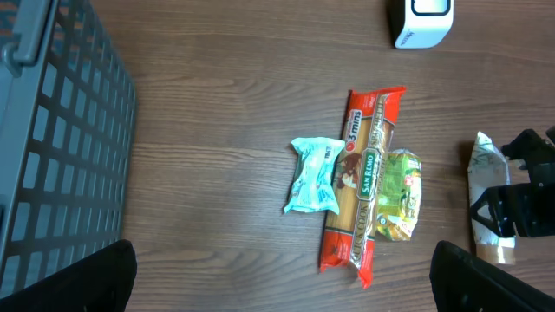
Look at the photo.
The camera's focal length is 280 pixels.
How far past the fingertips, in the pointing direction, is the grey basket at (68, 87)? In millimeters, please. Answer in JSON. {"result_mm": 184}
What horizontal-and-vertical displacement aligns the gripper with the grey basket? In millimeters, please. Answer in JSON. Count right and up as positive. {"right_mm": -193, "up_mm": 17}
